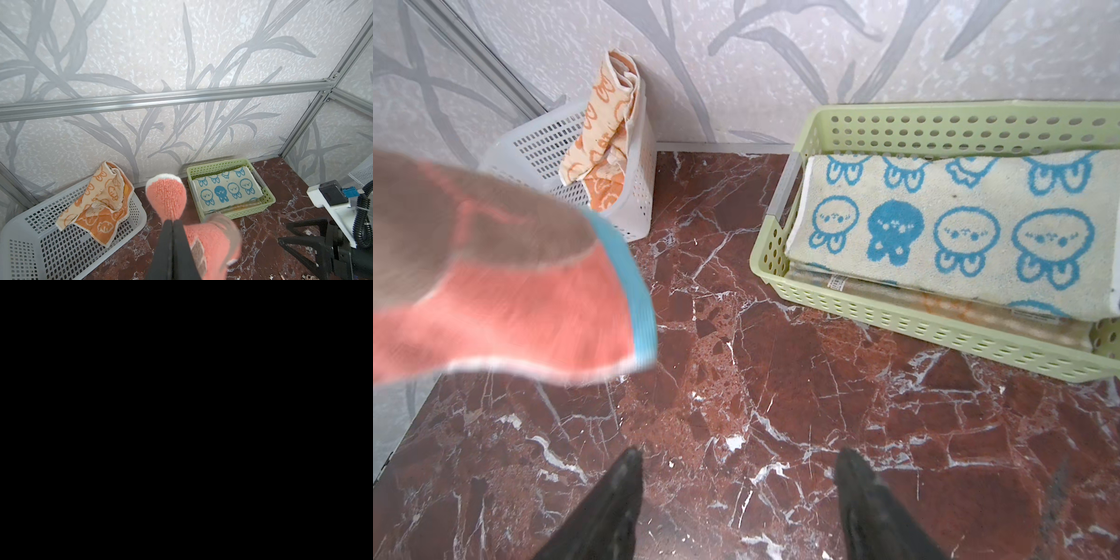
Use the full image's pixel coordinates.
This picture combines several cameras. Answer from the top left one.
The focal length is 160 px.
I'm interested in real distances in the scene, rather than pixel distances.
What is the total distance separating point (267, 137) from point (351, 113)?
0.29 meters

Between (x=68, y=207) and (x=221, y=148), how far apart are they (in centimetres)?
64.7

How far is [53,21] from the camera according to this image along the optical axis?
0.977ft

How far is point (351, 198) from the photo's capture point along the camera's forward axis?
283 mm

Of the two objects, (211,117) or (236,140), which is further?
(236,140)

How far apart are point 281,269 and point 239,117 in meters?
0.50

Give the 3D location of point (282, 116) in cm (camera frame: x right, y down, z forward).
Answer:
(43.5, -10.0, 75.6)

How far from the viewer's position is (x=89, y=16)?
0.31m

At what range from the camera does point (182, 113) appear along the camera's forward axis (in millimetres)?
558

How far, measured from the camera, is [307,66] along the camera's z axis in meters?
0.61

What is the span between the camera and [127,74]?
41.1 centimetres

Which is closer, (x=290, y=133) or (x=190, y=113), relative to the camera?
(x=190, y=113)

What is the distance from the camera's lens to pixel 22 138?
40.8 cm

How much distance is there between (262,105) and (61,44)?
2.243 ft

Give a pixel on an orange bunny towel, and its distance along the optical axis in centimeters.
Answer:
[99, 206], 56.8 centimeters

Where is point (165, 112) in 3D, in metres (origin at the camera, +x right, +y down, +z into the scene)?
(-0.074, -0.087, 0.529)

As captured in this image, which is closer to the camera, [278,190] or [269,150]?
[278,190]

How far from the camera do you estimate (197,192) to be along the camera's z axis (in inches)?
24.65
